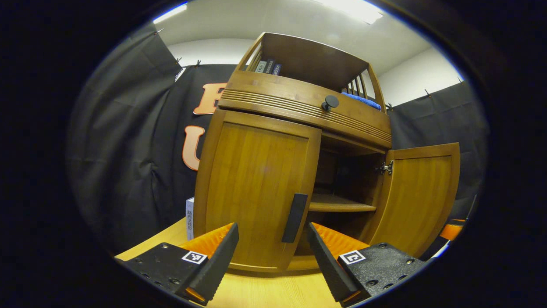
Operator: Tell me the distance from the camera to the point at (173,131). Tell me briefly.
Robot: That's 0.823 m.
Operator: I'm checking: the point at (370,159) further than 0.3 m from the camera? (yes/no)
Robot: Yes
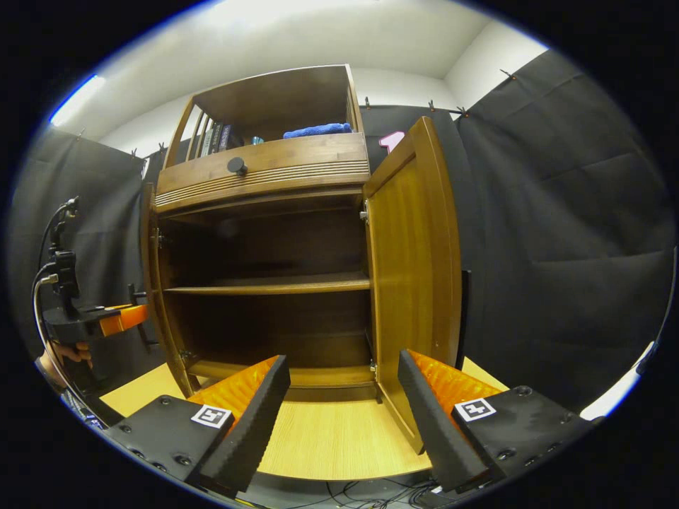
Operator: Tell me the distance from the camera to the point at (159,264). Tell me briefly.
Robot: That's 0.453 m.
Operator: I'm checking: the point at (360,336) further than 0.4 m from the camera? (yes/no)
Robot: Yes
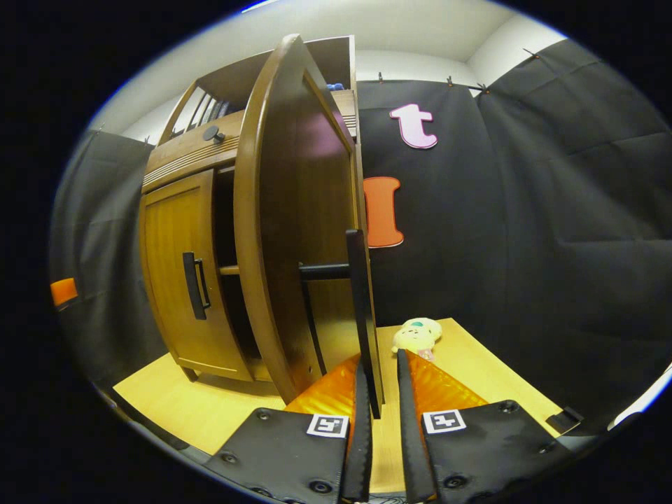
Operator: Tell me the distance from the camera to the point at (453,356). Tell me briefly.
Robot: That's 0.526 m.
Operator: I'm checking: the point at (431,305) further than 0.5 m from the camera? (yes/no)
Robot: Yes
